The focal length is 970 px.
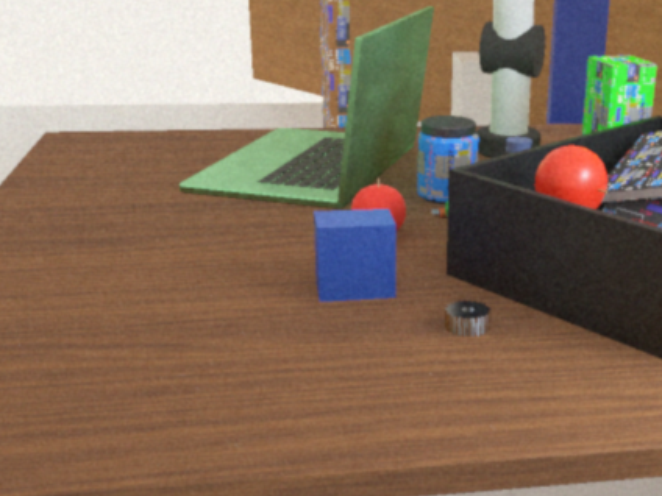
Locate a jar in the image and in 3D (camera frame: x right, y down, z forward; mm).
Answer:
(444, 153), at (148, -124, 1258)

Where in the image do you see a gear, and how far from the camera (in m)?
(467, 318), 0.904 m

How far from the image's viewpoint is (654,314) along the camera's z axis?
0.848m

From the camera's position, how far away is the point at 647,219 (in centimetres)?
106.4

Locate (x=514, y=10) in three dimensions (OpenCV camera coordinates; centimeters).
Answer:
(27.1, -35.3, 142.0)

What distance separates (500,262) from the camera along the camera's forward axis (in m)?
0.987

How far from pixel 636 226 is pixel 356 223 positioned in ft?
0.922

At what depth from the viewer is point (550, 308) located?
947 millimetres

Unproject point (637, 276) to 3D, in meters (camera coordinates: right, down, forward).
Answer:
(0.279, 0.026, 0.853)

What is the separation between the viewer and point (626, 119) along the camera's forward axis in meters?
1.249

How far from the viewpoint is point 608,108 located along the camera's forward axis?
124.2cm

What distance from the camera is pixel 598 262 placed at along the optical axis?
2.905 feet

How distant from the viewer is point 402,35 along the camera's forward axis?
1.351 meters
